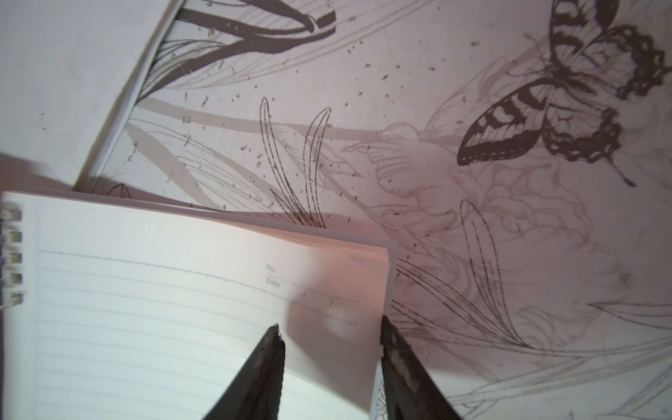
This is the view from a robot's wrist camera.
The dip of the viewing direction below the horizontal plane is 83 deg.
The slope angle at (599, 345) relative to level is 0 deg.
